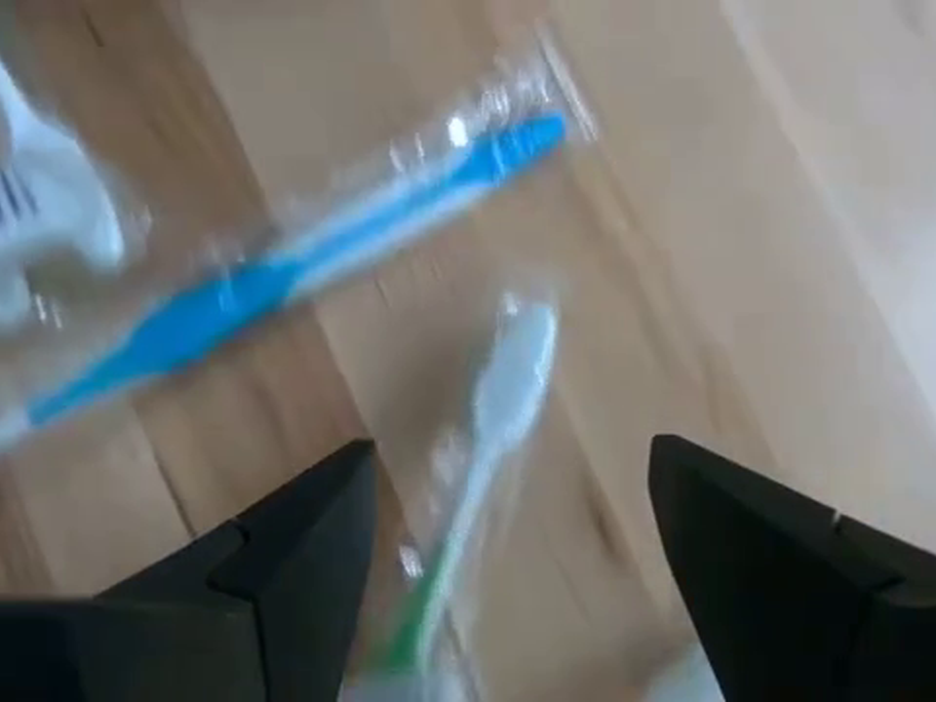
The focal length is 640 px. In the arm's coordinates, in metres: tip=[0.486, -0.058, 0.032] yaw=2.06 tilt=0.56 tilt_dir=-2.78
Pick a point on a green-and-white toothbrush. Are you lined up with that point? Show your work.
Green-and-white toothbrush: at (472, 468)
Where the gripper would land: (499, 463)
Offset right in the picture ≈ -0.005 m
Offset up in the picture ≈ -0.002 m
Picture right, in the arm's axes = (cos(yaw), sin(yaw)) = (cos(2.06), sin(2.06)) = (-0.470, 0.883)
Picture up, in the arm's axes = (-sin(yaw), cos(yaw)) = (-0.883, -0.470)
Move = offset right × picture right + offset up × picture up = -0.005 × (-0.470, 0.883) + (-0.002) × (-0.883, -0.470) = (0.004, -0.003) m
New position = tip + move = (0.486, -0.058) + (0.004, -0.003) = (0.490, -0.061) m
Distance to move = √(0.004² + (-0.003)²) = 0.005 m
Lined up (within 0.02 m)? 0.005 < 0.02, so yes
